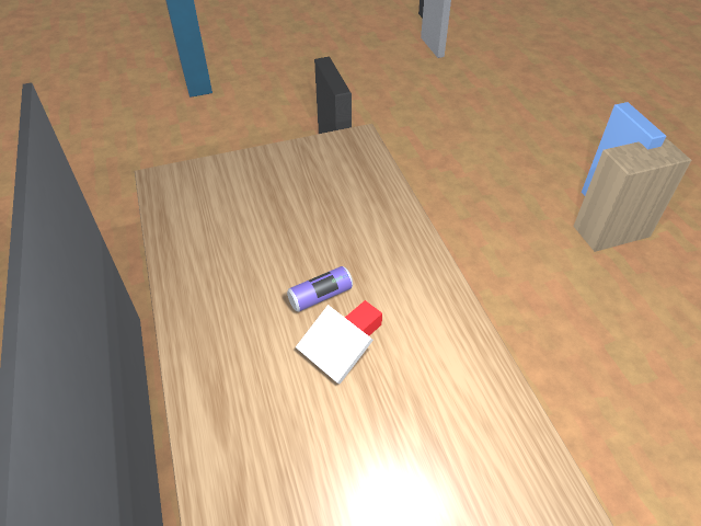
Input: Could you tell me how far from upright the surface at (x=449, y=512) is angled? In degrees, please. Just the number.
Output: 90
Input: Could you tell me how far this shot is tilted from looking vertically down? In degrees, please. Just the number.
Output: 42
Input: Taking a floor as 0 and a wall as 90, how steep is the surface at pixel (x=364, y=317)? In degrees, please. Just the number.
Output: 0
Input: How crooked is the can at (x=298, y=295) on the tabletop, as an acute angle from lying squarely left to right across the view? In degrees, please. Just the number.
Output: 30
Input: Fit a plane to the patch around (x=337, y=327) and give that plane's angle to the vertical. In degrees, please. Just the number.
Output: 63
